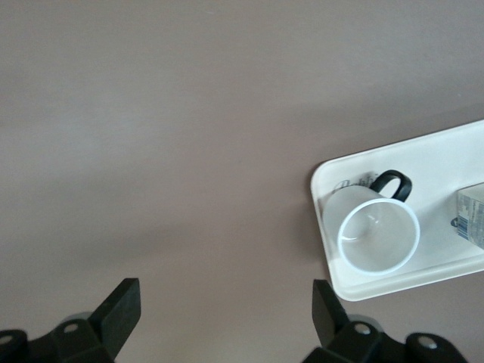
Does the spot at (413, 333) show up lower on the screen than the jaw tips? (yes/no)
yes
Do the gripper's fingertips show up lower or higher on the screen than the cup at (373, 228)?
lower
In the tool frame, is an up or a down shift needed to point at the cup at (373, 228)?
down
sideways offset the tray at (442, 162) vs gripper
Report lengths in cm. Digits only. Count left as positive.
-28.4
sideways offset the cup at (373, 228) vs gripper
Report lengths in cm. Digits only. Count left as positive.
-19.7
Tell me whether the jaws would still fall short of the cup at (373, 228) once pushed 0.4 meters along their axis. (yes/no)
no
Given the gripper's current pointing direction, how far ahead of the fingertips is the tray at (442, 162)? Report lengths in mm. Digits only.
245
